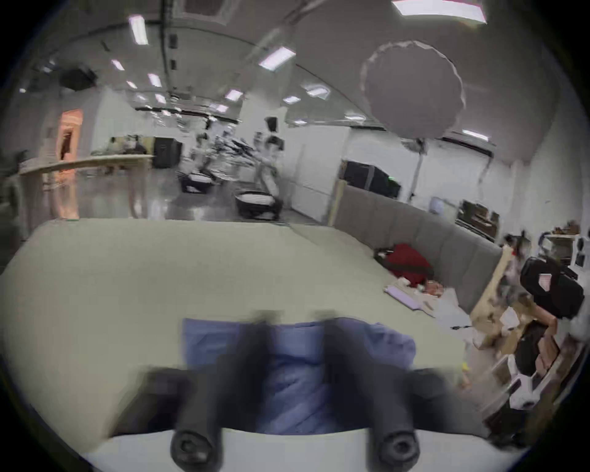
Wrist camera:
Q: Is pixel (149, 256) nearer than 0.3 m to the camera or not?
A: no
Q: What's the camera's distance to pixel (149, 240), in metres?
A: 0.525 m
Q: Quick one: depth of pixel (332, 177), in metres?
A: 2.759 m
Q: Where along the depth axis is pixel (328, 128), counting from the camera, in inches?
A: 107.2 in
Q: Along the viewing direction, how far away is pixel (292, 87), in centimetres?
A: 592.3 cm
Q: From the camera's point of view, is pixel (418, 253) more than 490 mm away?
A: yes
